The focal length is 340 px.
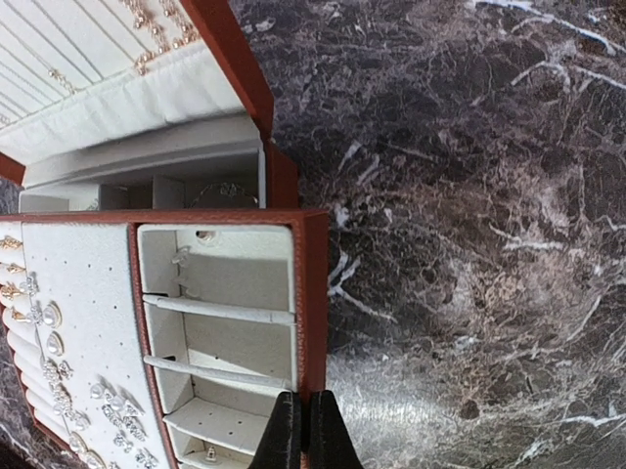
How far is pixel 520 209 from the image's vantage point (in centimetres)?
19.3

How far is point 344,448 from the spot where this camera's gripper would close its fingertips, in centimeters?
3.3

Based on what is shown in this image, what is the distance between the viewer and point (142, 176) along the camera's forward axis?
196 millimetres

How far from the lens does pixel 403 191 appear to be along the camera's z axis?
0.211m

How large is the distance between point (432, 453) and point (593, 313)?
6.30 inches

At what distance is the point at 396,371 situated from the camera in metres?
0.211

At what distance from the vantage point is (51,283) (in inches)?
4.73

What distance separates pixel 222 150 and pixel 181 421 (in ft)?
0.430

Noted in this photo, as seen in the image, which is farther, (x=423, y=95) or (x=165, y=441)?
(x=423, y=95)

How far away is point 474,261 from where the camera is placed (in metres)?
0.200

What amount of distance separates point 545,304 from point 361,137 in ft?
0.572

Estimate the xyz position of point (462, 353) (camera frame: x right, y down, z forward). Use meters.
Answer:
(0.107, 0.080, 0.201)

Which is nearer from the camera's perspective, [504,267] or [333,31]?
[504,267]

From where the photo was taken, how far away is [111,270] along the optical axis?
10.3 cm

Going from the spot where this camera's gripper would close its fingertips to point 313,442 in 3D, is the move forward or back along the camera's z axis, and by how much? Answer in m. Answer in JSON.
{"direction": "back", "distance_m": 0.023}

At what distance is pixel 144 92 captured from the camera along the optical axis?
0.481 feet

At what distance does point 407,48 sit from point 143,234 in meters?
0.215

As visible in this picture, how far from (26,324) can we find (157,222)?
0.127 metres

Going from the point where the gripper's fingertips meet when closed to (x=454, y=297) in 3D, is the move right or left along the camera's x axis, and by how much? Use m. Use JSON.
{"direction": "right", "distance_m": 0.098}

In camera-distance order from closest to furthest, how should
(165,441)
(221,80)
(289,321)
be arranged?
(289,321), (165,441), (221,80)

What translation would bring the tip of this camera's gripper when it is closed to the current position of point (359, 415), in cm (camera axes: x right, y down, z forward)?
(3.9, 7.8, 12.2)

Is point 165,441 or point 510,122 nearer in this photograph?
point 165,441

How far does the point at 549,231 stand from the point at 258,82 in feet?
0.678

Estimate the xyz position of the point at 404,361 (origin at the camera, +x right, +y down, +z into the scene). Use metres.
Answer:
(0.068, 0.085, 0.210)

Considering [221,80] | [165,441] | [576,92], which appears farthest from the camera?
[576,92]

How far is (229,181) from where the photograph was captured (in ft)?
0.687

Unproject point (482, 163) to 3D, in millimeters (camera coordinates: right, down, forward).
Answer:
(119, -48, 199)
